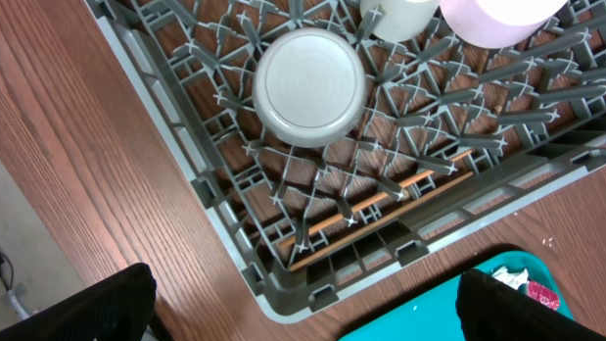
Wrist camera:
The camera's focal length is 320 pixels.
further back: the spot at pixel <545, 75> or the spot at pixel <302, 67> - the spot at pixel <545, 75>
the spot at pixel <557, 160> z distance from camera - 310 millimeters
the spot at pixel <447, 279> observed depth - 402 millimeters
